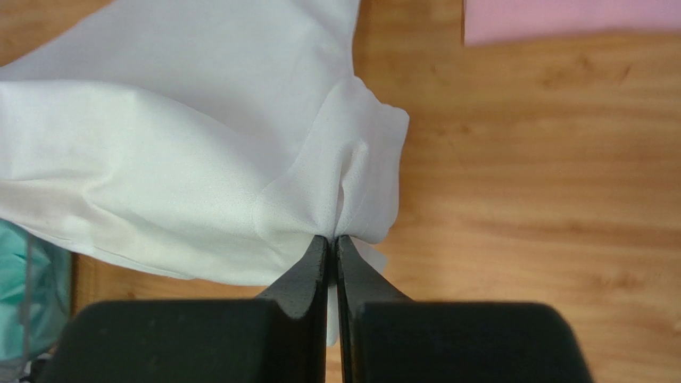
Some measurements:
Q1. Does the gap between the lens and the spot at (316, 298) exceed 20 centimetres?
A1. Nope

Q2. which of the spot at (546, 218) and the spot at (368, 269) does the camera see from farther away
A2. The spot at (546, 218)

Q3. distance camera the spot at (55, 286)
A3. About 53.9 centimetres

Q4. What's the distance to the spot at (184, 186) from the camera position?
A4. About 17.7 centimetres

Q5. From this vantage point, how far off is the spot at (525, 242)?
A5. About 38.4 centimetres

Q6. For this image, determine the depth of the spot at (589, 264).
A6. About 36.6 centimetres

